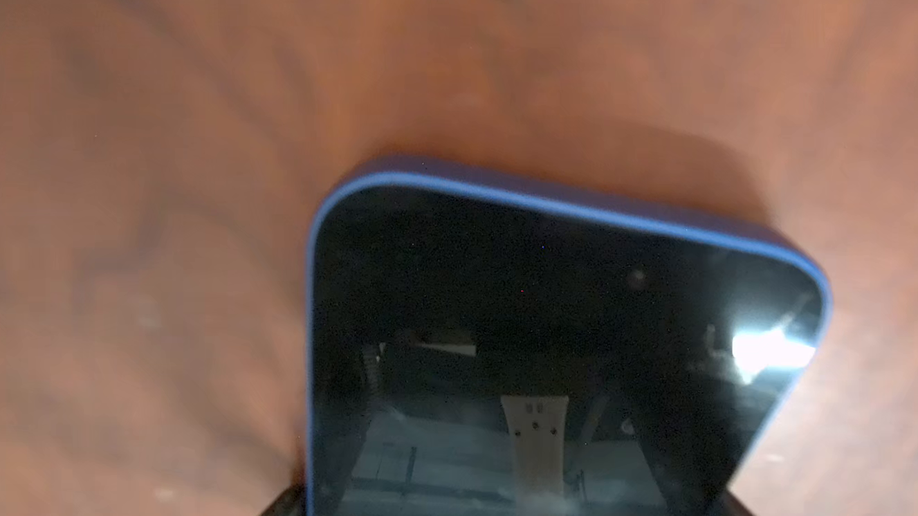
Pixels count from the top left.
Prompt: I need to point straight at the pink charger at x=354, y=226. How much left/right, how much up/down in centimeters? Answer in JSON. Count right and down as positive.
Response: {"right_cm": null, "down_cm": null}

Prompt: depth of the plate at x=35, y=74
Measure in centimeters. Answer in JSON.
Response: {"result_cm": null}

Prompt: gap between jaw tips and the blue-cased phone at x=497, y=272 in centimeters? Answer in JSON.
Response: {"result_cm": 5.6}

